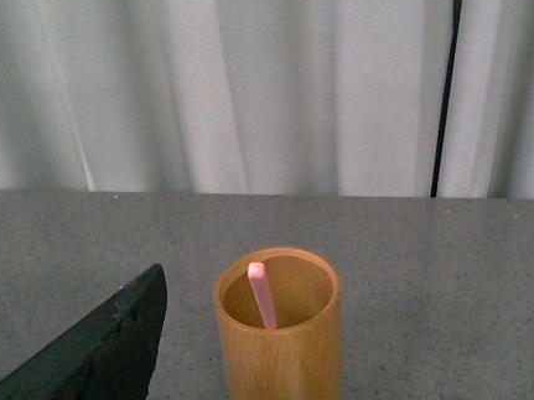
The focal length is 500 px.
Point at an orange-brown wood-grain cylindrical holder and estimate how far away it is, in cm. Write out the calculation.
Location: (284, 369)
Opposite edges: (223, 353), (340, 353)
Apparent span = 340 - 223 = 117 px
Actual span ≈ 7.5 cm
Depth = focal length × actual span / apparent span = 500 × 7.5 / 117 = 32.1 cm
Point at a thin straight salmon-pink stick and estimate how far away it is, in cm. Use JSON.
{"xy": [257, 270], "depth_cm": 21.7}
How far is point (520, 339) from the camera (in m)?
0.435
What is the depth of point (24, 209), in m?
0.622
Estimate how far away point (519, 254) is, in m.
0.537
